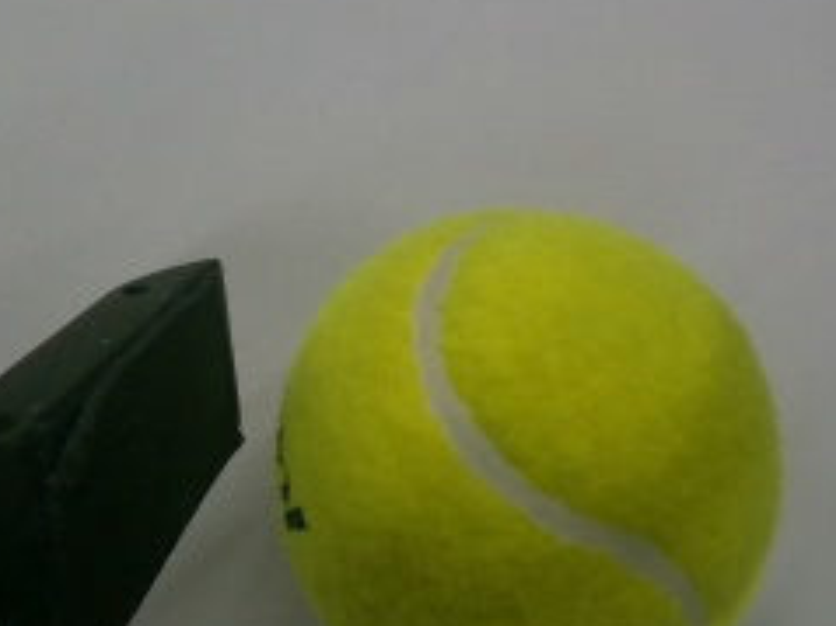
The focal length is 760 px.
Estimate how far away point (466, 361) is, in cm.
7.9
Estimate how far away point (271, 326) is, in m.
0.135
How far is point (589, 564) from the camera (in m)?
0.076
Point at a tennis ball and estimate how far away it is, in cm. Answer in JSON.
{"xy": [529, 435], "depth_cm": 7.7}
